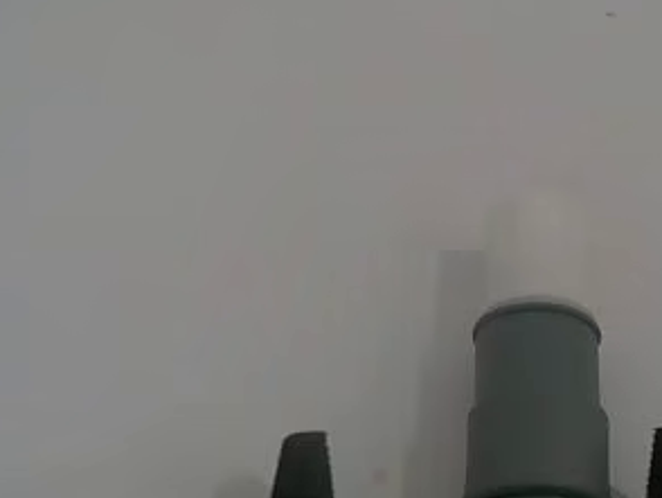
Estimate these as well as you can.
Is the surface at <368, 402> less than 17 inches from the camera? (yes/no)

yes

Which is further into the scene, the surface at <210, 203> or the surface at <501, 433>?

the surface at <210, 203>

The surface at <316, 113>: more than 4.5 inches from the lens or not? (yes/no)

yes

From where this photo was taken, how far away is the surface at <586, 219>? Round it.

about 8 inches

Range to the surface at <70, 440>? Round it.

about 7 inches

What's the depth of the surface at <75, 372> in this frame? Round it.

about 8 inches

